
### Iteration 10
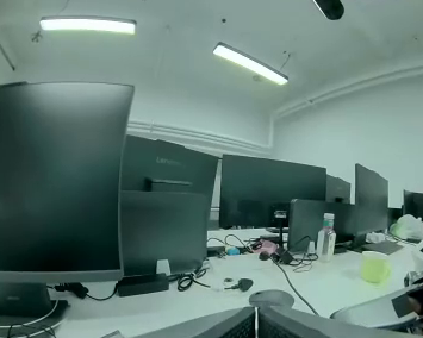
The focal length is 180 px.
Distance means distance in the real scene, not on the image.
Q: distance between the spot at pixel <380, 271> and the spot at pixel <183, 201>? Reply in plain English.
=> Around 0.65 meters, point to point.
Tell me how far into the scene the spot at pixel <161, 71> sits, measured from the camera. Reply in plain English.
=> The camera is 3.25 meters from the spot at pixel <161, 71>.
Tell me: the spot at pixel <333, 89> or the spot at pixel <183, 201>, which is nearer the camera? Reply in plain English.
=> the spot at pixel <183, 201>

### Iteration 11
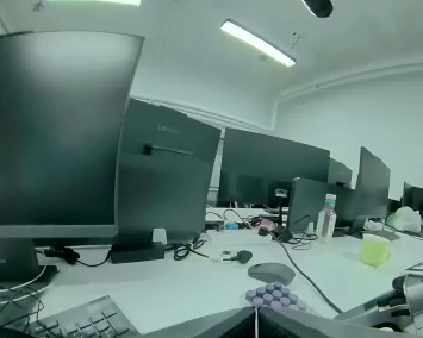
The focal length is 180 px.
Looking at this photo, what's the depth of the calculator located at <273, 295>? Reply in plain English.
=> 0.21 meters or so.
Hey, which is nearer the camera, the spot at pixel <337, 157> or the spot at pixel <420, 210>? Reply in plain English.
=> The spot at pixel <420, 210> is nearer.
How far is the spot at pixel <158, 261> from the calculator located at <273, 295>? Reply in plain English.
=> Roughly 0.29 meters.
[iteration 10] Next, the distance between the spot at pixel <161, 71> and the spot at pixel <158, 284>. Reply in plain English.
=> 3.59 meters or so.

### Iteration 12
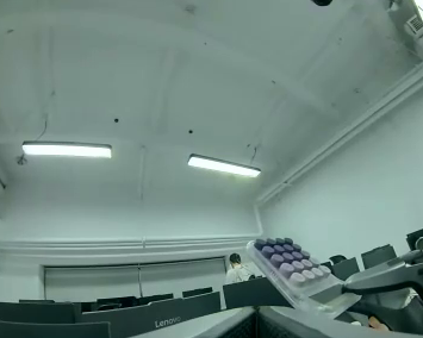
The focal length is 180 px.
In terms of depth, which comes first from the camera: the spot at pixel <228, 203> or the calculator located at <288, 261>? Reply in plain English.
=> The calculator located at <288, 261> is closer.
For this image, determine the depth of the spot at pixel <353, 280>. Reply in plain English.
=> That's 0.13 meters.
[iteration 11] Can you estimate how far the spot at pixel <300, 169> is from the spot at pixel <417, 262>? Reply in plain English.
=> Looks like 0.71 meters.
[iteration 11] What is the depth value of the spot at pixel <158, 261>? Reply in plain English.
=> Somewhere near 0.40 meters.
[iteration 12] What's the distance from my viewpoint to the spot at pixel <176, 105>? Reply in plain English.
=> Looks like 2.52 meters.
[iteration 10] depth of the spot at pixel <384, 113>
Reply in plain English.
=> I'd say 1.93 meters.
